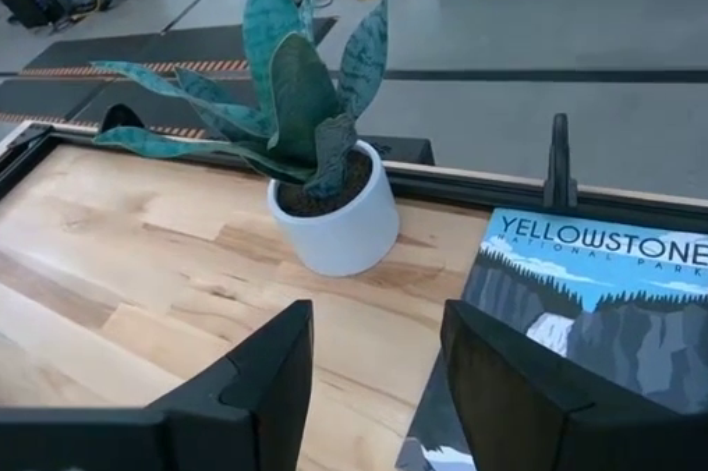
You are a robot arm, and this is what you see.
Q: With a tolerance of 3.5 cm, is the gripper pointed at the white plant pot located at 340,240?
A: Nope.
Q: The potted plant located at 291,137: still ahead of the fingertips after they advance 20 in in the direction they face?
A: Nope.
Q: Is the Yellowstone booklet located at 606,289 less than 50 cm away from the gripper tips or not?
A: Yep.
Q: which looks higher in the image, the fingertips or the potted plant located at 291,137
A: The potted plant located at 291,137.
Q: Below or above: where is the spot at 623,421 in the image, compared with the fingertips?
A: Below.
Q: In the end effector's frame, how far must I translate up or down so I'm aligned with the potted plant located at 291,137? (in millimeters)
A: 21 mm up.
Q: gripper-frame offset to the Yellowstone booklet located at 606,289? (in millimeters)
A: 179 mm right, 83 mm down, 190 mm forward.
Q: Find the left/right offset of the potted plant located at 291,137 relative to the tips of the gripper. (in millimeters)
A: 37 mm left.
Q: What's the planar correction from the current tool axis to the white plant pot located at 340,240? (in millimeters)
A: 7 mm left, 66 mm down.
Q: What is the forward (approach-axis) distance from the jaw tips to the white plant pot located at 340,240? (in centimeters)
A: Around 24.4 cm.
